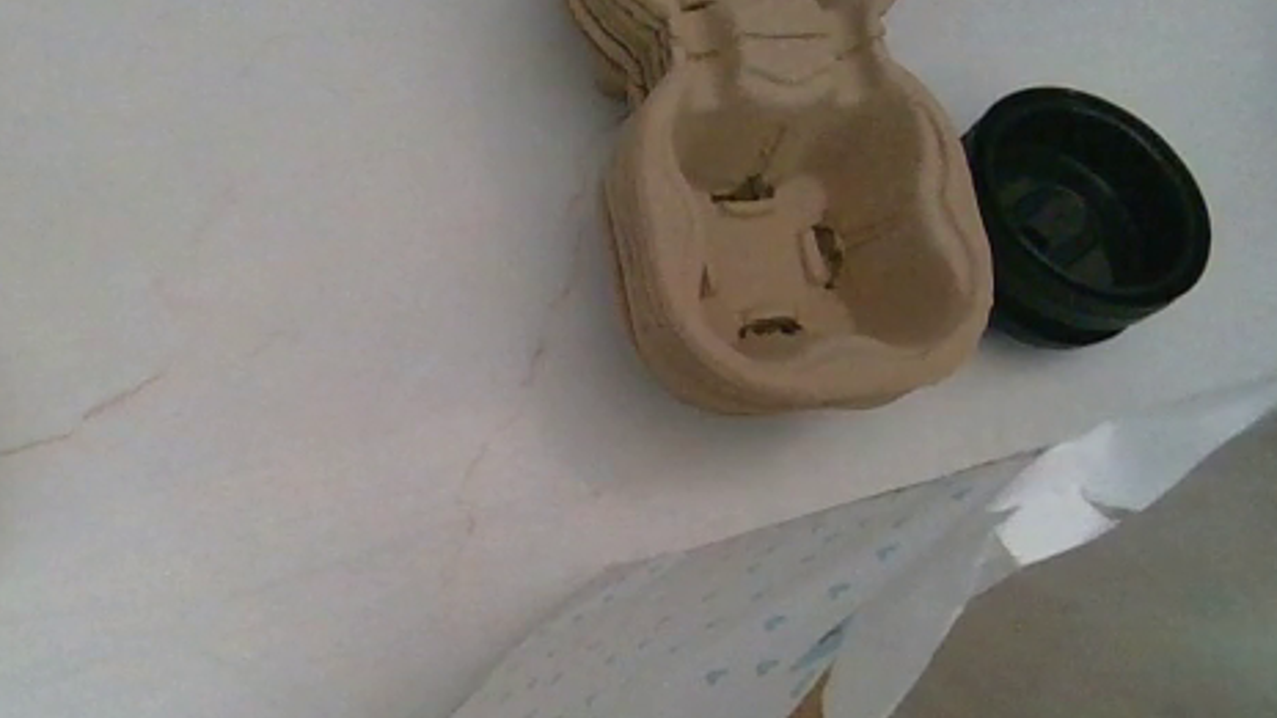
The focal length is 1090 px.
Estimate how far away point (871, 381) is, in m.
0.304
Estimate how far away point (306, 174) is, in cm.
36.0
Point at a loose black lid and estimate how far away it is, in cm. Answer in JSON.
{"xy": [1088, 213], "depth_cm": 38.8}
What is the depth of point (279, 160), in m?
0.359
